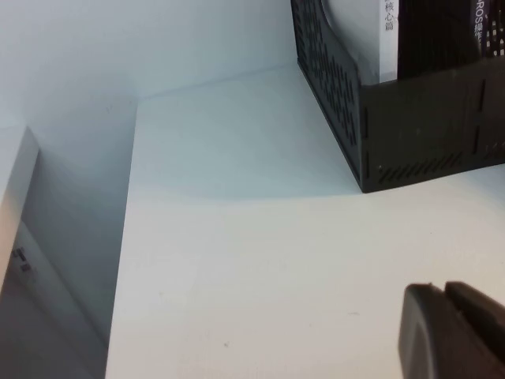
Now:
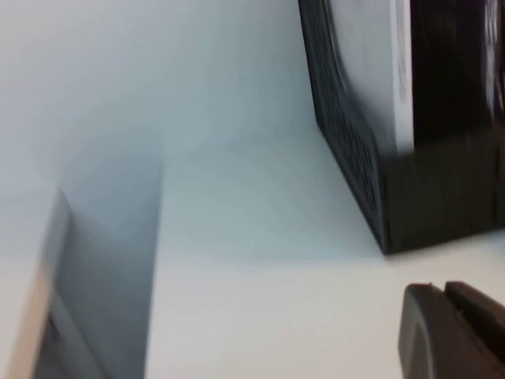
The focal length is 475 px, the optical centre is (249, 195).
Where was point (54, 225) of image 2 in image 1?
[22, 162]
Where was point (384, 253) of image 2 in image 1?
[362, 191]
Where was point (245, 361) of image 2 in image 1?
[219, 294]
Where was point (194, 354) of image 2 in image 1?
[167, 288]
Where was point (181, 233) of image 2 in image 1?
[154, 171]
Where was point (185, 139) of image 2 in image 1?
[160, 75]
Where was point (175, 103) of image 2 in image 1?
[149, 35]
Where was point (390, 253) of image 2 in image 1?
[369, 192]
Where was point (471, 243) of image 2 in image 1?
[449, 181]
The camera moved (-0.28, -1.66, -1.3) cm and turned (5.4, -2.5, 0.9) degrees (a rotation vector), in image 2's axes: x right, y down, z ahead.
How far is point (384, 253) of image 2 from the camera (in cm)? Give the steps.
Match in image 1: (362, 191)
Lens distortion: small
Corrected for the turn = (362, 191) rotated by (-5.4, 2.5, -0.9) degrees = (385, 234)
Shift in y = 234 - 253 = -19 px
Pixels from centre = 234 - 195 = 39 px
Depth = (focal length * move down - pixels from centre * move ahead) / shift = (475 * (-1.66) - 39 * (-1.3)) / (-19) = (-788.5 - (-50.7)) / (-19) = -737.8 / (-19) = 38.8 cm
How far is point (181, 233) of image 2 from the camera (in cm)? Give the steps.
Match in image 1: (154, 171)
Lens distortion: small
Corrected for the turn = (154, 171) rotated by (-5.4, 2.5, -0.9) degrees = (175, 217)
Shift in y = 217 - 233 = -16 px
Pixels from centre = 217 - 195 = 22 px
Depth = (focal length * move down - pixels from centre * move ahead) / shift = (475 * (-1.66) - 22 * (-1.3)) / (-16) = (-788.5 - (-28.6)) / (-16) = -759.9 / (-16) = 47.5 cm
